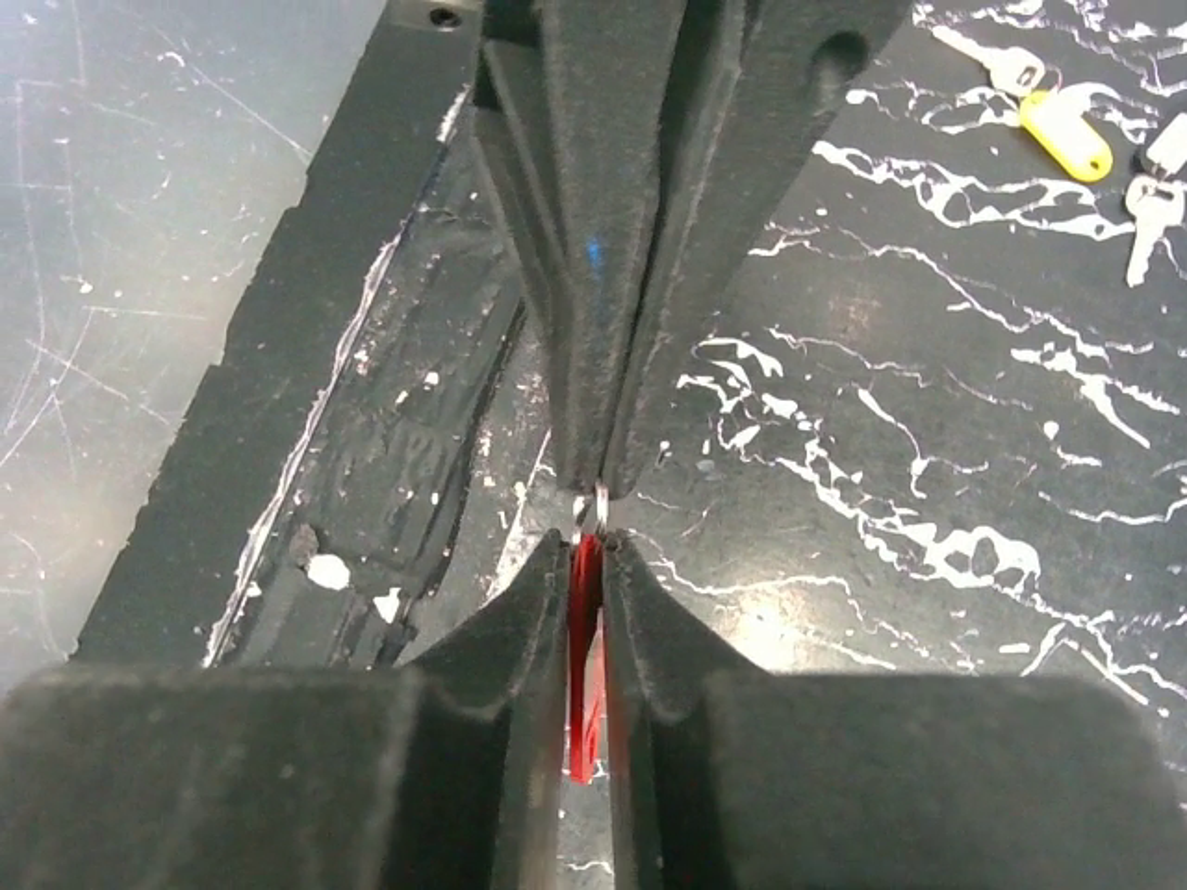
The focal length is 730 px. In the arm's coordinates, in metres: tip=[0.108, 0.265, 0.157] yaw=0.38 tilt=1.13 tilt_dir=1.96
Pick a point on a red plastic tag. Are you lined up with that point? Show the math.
Red plastic tag: at (587, 616)
Going straight down, the gripper lands at: (587, 549)
Offset right in the image ~ 0.001 m
Offset up in the image ~ -0.014 m
Image right, in the arm's axes = (cos(yaw), sin(yaw)) = (cos(0.38), sin(0.38)) = (0.929, 0.371)
Image up, in the arm's axes = (-sin(yaw), cos(yaw)) = (-0.371, 0.929)
Move = offset right * image right + offset up * image up = 0.001 * (0.929, 0.371) + (-0.014) * (-0.371, 0.929) = (0.006, -0.013) m
Target = tip + move = (0.108, 0.265) + (0.006, -0.013) = (0.114, 0.252) m
Distance to move = sqrt(0.006**2 + (-0.013)**2) = 0.014 m
Lined up (within 0.02 m)? 0.014 < 0.02, so yes
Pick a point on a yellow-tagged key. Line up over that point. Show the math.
Yellow-tagged key: at (1052, 119)
Going straight down, the gripper lands at: (587, 549)
Offset right in the image ~ 0.205 m
Offset up in the image ~ 0.212 m
Image right, in the arm's axes = (cos(yaw), sin(yaw)) = (cos(0.38), sin(0.38)) = (0.929, 0.371)
Image up, in the arm's axes = (-sin(yaw), cos(yaw)) = (-0.371, 0.929)
Move = offset right * image right + offset up * image up = 0.205 * (0.929, 0.371) + 0.212 * (-0.371, 0.929) = (0.112, 0.273) m
Target = tip + move = (0.108, 0.265) + (0.112, 0.273) = (0.220, 0.538) m
Distance to move = sqrt(0.112**2 + 0.273**2) = 0.295 m
Lined up to begin with (within 0.02 m)? 0.295 >= 0.02, so no
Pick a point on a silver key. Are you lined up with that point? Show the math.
Silver key: at (1015, 69)
Going straight down, the gripper lands at: (587, 549)
Offset right in the image ~ 0.195 m
Offset up in the image ~ 0.242 m
Image right, in the arm's axes = (cos(yaw), sin(yaw)) = (cos(0.38), sin(0.38)) = (0.929, 0.371)
Image up, in the arm's axes = (-sin(yaw), cos(yaw)) = (-0.371, 0.929)
Move = offset right * image right + offset up * image up = 0.195 * (0.929, 0.371) + 0.242 * (-0.371, 0.929) = (0.091, 0.297) m
Target = tip + move = (0.108, 0.265) + (0.091, 0.297) = (0.199, 0.562) m
Distance to move = sqrt(0.091**2 + 0.297**2) = 0.311 m
Lined up (within 0.02 m)? 0.311 >= 0.02, so no
